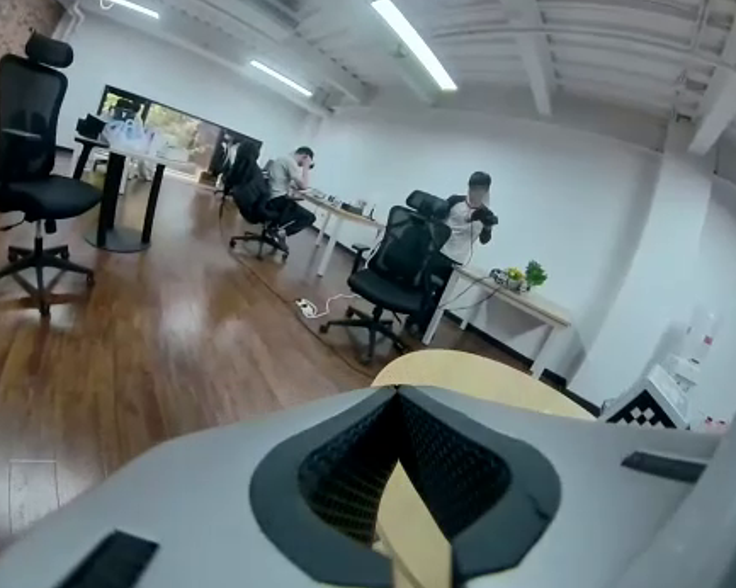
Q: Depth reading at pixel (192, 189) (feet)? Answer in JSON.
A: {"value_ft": 13.2}
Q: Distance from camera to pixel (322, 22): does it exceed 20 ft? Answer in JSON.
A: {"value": false}
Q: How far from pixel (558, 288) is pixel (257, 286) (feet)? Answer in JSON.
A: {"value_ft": 9.0}
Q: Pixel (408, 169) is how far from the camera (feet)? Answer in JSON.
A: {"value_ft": 10.7}
